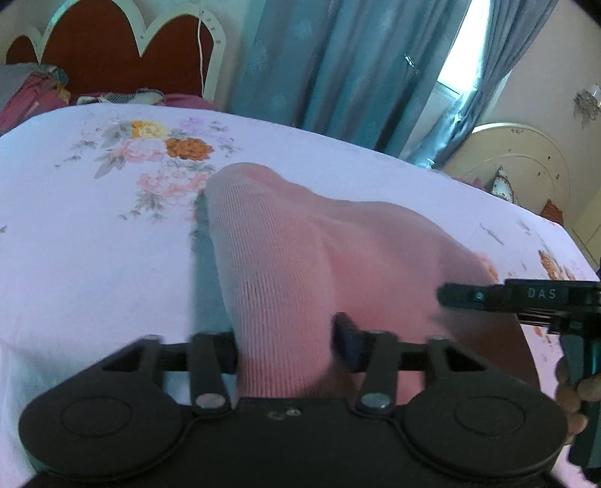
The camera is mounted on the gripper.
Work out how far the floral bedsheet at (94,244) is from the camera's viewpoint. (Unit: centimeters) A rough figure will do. 17 cm
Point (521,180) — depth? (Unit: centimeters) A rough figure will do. 144 cm
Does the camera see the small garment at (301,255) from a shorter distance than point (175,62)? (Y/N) Y
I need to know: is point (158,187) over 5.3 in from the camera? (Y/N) Y
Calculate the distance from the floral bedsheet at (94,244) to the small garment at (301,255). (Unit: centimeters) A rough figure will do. 15 cm
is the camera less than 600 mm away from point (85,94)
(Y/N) N
